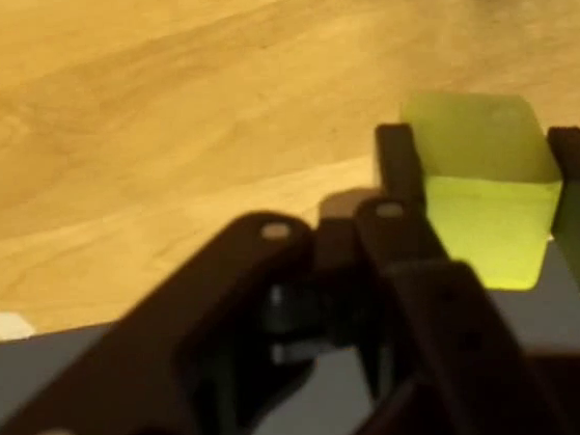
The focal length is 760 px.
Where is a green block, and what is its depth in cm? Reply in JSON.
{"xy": [488, 160], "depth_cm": 15.5}
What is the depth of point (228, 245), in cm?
11.4
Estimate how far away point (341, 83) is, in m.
0.275
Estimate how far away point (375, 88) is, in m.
0.275
